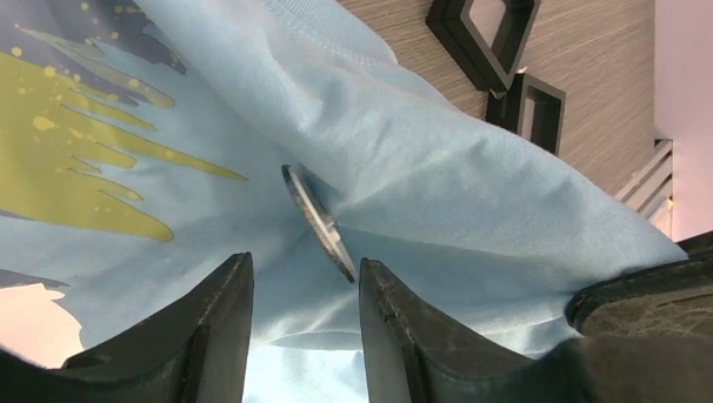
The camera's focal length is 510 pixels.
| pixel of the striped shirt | not found |
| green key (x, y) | can't see any green key |
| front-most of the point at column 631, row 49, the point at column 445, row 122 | the point at column 445, row 122 |
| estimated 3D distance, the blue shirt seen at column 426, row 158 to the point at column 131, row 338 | 0.085m |
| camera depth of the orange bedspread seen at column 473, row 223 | no orange bedspread in this image |
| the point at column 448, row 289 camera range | 0.149m |
